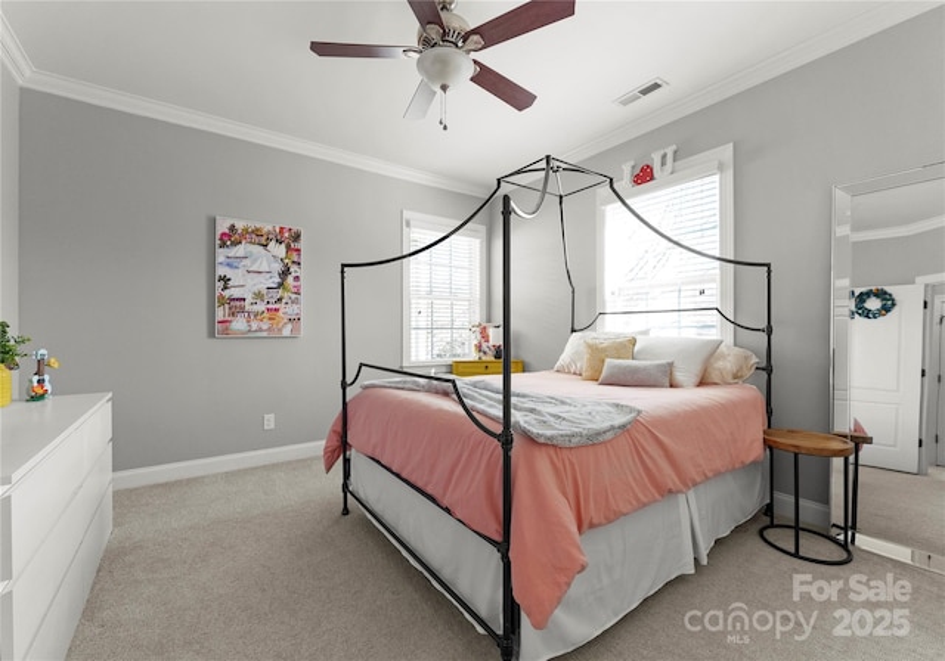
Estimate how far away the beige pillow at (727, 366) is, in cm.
265.0
